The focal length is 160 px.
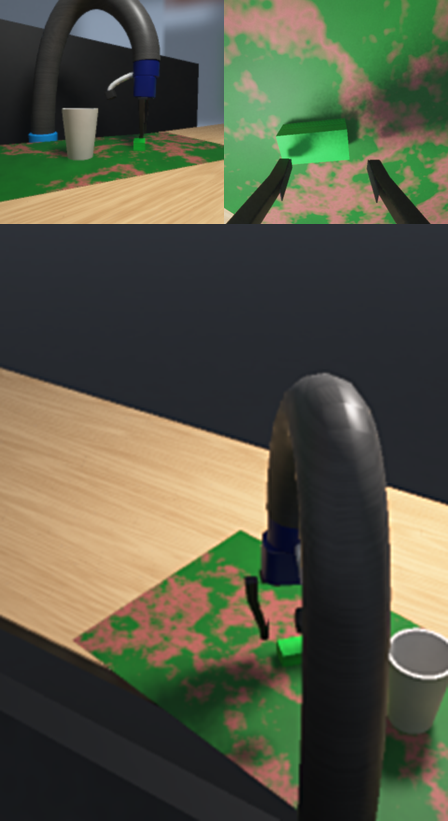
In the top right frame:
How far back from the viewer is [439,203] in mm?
193

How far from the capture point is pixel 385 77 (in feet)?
0.433

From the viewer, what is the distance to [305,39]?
11.8 centimetres

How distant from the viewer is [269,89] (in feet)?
0.432

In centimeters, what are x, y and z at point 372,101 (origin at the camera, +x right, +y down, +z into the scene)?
(3.2, -1.0, 14.0)

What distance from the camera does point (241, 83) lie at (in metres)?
0.129

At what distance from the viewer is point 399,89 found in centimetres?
13.6

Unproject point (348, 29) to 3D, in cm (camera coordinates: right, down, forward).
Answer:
(0.9, -6.2, 11.7)

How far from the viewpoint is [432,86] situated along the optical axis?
0.137m

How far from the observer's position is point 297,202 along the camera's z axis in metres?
0.186

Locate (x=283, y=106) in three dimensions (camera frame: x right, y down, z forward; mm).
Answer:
(-48, -5, 138)

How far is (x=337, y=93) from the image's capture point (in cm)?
13.5
